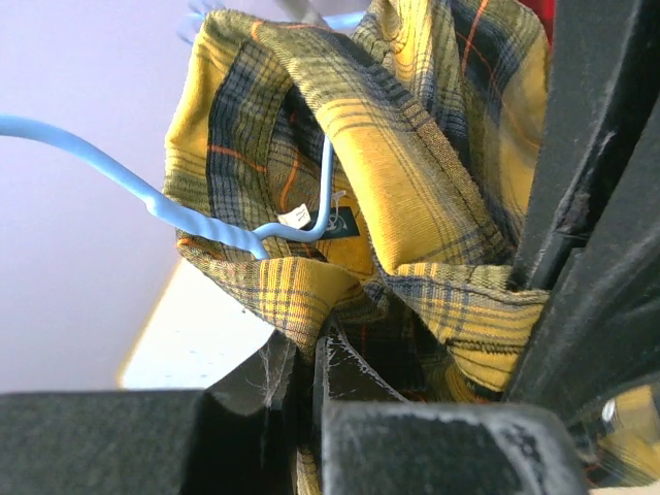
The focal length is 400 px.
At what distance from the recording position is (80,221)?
53.5cm

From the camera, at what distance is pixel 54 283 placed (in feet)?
1.790

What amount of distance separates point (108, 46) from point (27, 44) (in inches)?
3.12

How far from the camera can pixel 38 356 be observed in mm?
574

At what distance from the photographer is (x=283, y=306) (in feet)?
0.361

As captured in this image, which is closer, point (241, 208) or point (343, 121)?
point (343, 121)

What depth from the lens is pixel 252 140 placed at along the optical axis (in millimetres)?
141

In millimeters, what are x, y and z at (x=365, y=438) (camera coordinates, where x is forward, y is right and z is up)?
(31, 2, -15)

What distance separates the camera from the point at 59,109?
467 millimetres

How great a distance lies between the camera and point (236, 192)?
13.7cm

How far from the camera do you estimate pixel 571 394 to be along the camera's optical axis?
0.088 metres

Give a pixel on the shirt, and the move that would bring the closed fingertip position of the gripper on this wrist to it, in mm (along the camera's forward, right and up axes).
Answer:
(413, 186), offset (-44, 28, 42)

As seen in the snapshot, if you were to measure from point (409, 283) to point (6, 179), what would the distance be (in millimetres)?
551

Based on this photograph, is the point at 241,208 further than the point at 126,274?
No

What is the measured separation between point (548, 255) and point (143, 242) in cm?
62.7

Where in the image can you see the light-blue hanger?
(211, 225)

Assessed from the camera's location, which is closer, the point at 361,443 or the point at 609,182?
the point at 361,443

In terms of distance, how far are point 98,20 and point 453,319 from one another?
1.795 feet

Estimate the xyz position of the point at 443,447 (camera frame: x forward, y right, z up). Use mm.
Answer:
(31, 8, -15)
